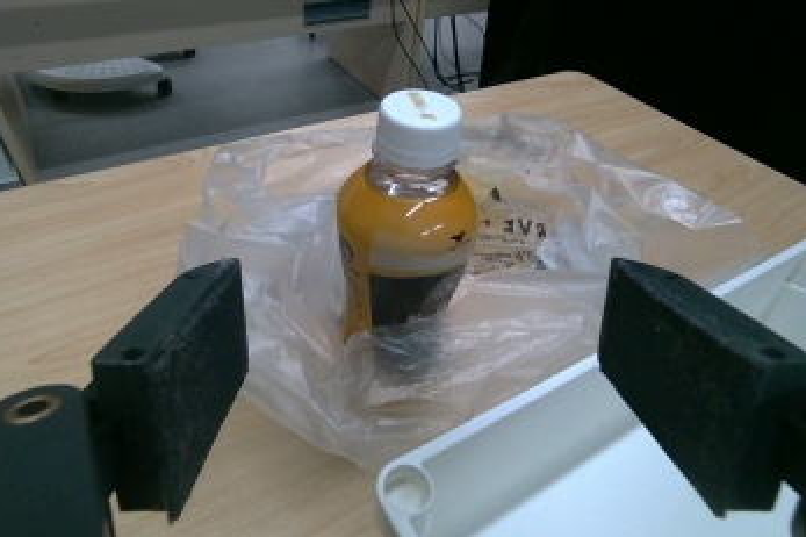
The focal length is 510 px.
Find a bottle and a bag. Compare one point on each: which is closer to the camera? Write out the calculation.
Bottle: pixel (407, 215), depth ≈ 18.4 cm
Bag: pixel (577, 215), depth ≈ 34.6 cm
Depths: 18.4 < 34.6
Closer to the camera: bottle
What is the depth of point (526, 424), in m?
0.200
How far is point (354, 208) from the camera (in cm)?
19.2
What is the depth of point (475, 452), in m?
0.190
